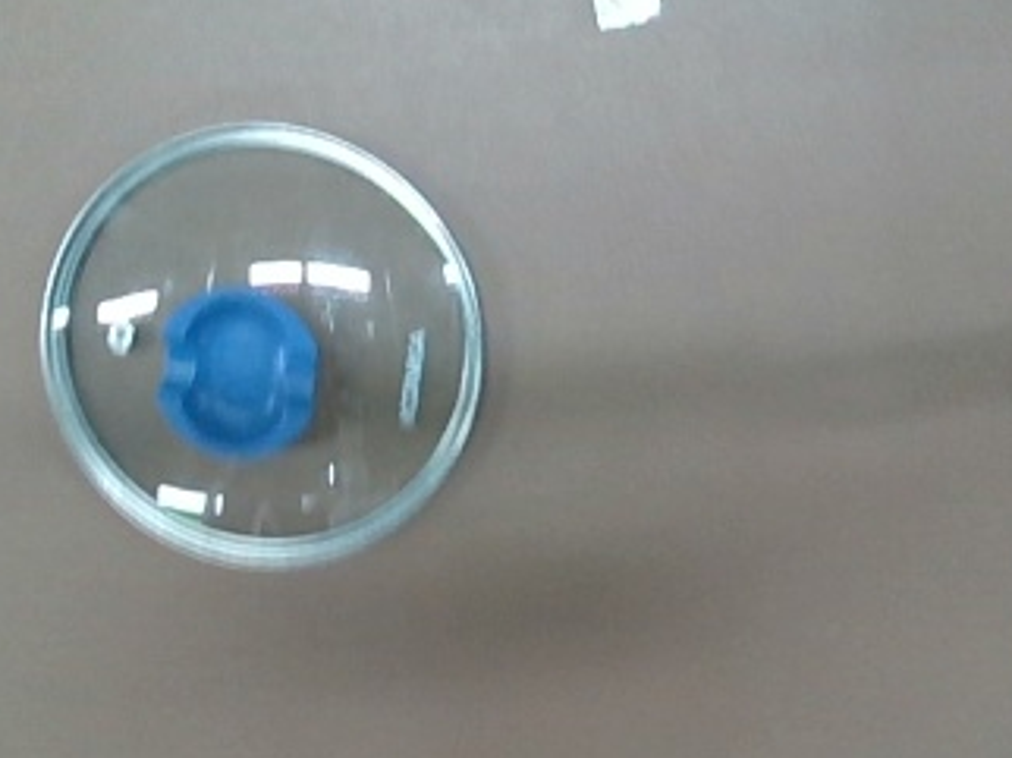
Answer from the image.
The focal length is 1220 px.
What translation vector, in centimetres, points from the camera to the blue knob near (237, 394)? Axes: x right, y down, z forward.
-9.5, -1.3, 42.6
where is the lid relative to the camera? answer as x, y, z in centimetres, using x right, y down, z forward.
-8.7, -3.8, 42.3
